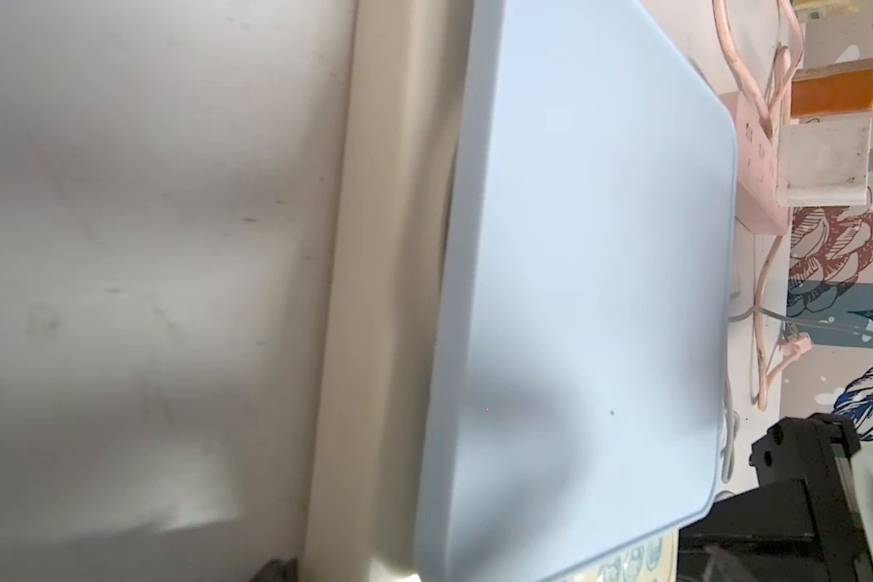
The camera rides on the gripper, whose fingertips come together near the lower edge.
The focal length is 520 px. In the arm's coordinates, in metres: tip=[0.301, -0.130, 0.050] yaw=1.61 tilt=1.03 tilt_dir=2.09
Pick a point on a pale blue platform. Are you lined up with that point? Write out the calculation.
Pale blue platform: at (589, 236)
Where the gripper would land, going straight down: (493, 581)
Gap right in the image ≈ 0.029 m
Gap up in the image ≈ 0.060 m
Image right, in the arm's axes = (cos(yaw), sin(yaw)) = (cos(1.61), sin(1.61)) = (-0.039, 0.999)
Image up, in the arm's axes = (-sin(yaw), cos(yaw)) = (-0.999, -0.039)
Move = gap right × image right + gap up × image up = 0.029 × (-0.039, 0.999) + 0.060 × (-0.999, -0.039) = (-0.061, 0.027) m
Target = tip + move = (0.301, -0.130) + (-0.061, 0.027) = (0.240, -0.103) m
Distance to move = √((-0.061)² + 0.027²) = 0.067 m
Lined up (within 0.02 m)? 0.067 ≥ 0.02, so no
